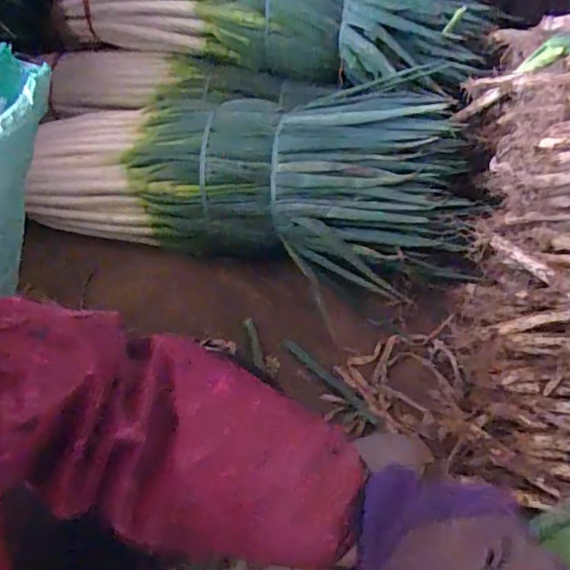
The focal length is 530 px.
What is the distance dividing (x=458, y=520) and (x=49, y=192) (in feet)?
3.24

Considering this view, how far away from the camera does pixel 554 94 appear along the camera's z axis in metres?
0.87

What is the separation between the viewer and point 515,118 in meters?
0.96

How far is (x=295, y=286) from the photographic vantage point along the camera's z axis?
39.53 inches

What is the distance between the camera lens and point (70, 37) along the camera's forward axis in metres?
1.27

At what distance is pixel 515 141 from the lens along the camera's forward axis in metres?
0.90

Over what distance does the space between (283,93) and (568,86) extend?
0.59m

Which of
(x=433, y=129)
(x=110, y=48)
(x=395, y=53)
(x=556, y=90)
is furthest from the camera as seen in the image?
(x=110, y=48)

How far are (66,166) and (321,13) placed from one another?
0.61 metres

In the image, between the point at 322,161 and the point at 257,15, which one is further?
the point at 257,15

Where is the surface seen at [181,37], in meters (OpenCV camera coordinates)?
(-0.240, -0.574, 1.232)

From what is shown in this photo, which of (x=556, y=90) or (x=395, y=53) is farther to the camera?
(x=395, y=53)

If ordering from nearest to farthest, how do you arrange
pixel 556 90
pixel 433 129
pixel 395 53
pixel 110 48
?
pixel 556 90, pixel 433 129, pixel 395 53, pixel 110 48

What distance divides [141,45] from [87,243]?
50.5cm

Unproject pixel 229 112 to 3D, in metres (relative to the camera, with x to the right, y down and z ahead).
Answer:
(-0.104, -0.325, 1.002)

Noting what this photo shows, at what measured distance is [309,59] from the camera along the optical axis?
118.1 centimetres

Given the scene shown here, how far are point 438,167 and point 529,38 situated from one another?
15.68 inches

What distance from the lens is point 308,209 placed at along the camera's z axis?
3.101ft

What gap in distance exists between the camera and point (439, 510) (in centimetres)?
30.3

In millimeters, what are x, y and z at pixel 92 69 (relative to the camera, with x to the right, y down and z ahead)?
(-457, -511, 1260)

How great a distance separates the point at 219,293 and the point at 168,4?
682mm

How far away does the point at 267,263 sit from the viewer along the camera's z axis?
3.342 feet

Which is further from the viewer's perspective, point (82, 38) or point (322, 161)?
point (82, 38)
